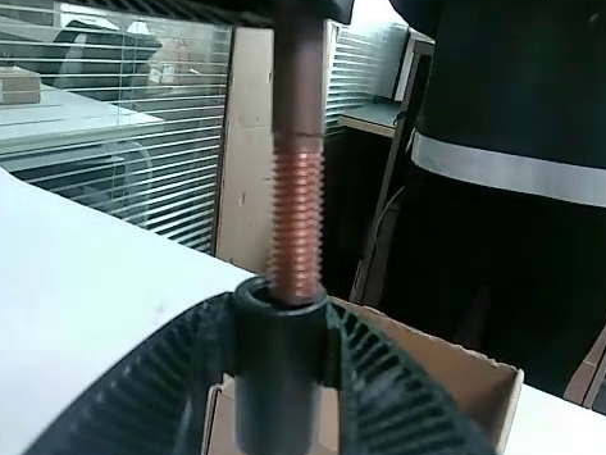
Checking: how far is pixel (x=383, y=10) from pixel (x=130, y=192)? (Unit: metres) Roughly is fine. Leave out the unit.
0.99
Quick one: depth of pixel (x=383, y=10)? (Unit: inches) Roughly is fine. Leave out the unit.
65
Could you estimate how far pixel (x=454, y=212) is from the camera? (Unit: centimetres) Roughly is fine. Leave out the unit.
89
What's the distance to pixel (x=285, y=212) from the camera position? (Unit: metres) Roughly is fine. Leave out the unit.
0.13
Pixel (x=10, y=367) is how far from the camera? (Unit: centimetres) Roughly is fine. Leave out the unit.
38
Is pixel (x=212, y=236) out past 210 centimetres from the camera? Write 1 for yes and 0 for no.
0
